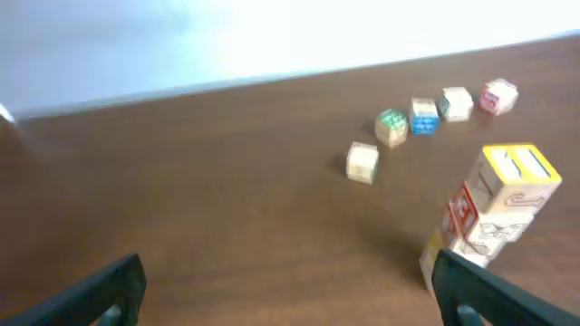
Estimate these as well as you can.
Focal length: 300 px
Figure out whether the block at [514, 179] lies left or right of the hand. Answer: right
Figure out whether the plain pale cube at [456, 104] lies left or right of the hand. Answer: right
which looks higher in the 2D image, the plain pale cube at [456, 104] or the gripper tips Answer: the plain pale cube at [456, 104]
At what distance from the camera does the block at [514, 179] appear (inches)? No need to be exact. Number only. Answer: 6
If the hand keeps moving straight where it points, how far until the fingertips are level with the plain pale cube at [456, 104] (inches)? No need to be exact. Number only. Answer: 13
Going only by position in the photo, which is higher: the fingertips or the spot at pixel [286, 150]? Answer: the spot at pixel [286, 150]
